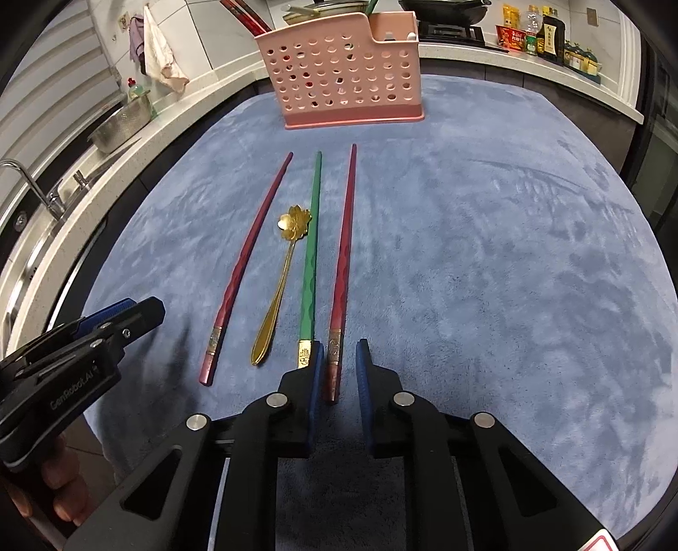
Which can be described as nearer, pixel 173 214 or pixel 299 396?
pixel 299 396

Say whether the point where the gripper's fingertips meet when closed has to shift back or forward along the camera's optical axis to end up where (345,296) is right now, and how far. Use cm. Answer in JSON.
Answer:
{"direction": "forward", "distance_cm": 2.7}

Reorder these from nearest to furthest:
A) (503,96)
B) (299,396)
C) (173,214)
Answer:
1. (299,396)
2. (173,214)
3. (503,96)

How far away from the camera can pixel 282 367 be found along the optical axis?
14.1 cm

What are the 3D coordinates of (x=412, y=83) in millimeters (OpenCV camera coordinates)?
(82, -229, 226)

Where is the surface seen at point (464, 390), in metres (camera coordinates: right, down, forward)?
(0.063, 0.054, 0.115)

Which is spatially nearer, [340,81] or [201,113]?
[340,81]

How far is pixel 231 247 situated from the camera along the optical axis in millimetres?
203

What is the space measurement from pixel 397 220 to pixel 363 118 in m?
0.18

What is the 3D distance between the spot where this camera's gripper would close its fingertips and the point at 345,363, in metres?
0.009

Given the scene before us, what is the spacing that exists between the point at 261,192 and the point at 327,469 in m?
0.23

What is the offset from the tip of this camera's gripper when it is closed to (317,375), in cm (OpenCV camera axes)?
(-1.0, -0.2, -3.3)

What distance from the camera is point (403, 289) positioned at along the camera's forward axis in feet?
0.50

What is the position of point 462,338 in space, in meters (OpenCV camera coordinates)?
(0.066, 0.029, 0.130)

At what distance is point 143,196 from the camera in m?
0.38

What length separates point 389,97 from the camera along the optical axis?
0.816 ft

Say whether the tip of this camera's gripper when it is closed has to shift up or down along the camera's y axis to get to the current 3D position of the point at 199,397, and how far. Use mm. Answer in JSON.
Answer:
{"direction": "down", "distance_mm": 36}

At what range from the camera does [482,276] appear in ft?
0.48

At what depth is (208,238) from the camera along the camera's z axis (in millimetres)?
218

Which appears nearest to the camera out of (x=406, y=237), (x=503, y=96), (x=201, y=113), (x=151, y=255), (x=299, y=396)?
(x=299, y=396)

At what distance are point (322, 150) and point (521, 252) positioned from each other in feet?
0.72

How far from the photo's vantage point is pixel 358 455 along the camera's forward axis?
0.356ft

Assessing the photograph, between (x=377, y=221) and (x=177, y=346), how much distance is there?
0.17 meters

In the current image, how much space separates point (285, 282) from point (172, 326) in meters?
0.10

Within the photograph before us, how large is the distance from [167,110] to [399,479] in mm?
1032

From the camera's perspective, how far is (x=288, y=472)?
0.11 meters

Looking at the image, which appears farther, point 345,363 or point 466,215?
point 466,215
